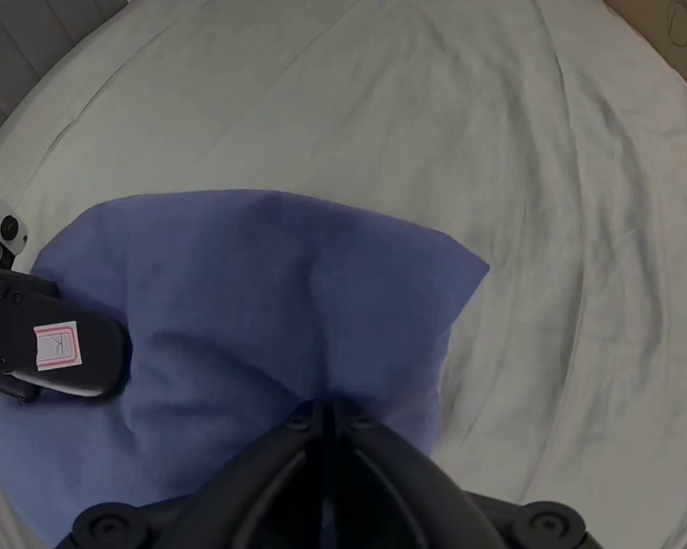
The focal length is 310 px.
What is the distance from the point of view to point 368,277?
12.9 cm

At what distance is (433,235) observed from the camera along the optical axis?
0.438 feet

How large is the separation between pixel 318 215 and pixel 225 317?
6.4 centimetres

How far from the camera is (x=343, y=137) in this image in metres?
0.169

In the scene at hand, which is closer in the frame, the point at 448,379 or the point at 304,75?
the point at 448,379

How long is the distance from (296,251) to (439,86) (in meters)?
0.158

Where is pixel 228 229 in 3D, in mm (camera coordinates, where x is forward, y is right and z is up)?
(143, -56, 23)

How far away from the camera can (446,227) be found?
14.2cm

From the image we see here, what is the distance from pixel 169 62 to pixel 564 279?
39.4 cm

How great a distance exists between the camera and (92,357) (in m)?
0.118

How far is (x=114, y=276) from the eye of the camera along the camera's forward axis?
0.474 feet

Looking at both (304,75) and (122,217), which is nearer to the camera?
(122,217)

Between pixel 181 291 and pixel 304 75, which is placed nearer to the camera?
pixel 181 291

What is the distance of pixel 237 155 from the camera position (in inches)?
6.75

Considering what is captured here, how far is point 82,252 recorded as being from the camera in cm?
14.7

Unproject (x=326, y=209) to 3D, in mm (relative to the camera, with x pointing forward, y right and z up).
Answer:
(144, -8, 31)

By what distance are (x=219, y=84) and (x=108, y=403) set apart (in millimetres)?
244

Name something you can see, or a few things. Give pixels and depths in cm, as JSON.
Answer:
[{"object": "blue shirt", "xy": [254, 310], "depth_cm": 13.1}]
